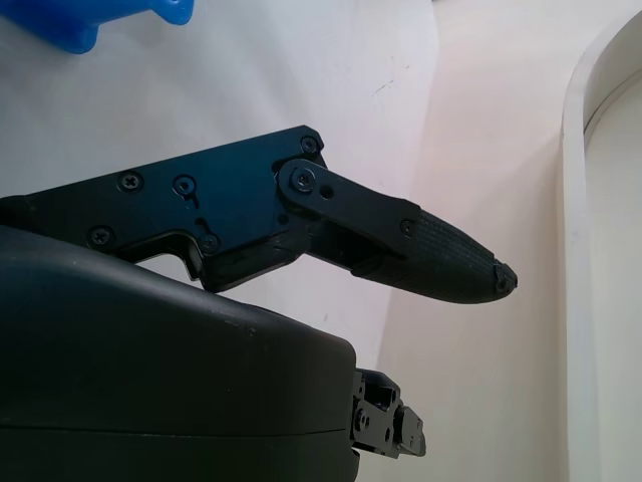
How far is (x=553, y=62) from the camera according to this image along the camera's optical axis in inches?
28.40

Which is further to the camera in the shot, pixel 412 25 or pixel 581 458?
pixel 412 25

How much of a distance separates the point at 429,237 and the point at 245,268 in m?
0.045

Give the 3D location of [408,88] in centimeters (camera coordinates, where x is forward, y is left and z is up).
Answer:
(58.6, -11.8, 22.8)

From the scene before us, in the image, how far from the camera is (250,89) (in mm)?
295

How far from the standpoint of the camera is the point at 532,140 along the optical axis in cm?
67.6

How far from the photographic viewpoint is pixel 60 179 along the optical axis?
18.9cm

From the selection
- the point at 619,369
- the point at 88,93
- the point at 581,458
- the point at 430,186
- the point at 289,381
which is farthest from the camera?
the point at 430,186

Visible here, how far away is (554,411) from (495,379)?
78mm

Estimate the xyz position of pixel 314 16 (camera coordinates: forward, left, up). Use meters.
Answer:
(0.360, 0.014, 0.207)

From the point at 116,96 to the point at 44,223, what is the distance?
0.552 feet

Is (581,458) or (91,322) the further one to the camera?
(581,458)

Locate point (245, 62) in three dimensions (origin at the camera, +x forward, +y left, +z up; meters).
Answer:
(0.288, 0.062, 0.131)

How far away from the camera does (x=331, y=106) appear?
39.9 centimetres

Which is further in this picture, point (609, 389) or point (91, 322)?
point (609, 389)

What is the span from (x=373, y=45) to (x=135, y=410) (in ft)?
1.640

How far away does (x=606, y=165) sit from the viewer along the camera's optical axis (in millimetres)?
630

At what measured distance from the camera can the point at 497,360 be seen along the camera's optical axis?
555mm

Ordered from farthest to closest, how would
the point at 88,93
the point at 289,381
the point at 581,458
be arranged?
the point at 581,458
the point at 88,93
the point at 289,381

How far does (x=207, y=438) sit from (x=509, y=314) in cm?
58.8

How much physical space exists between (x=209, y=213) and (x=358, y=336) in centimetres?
46.3

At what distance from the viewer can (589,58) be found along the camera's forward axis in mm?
588

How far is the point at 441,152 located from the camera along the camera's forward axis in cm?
74.3
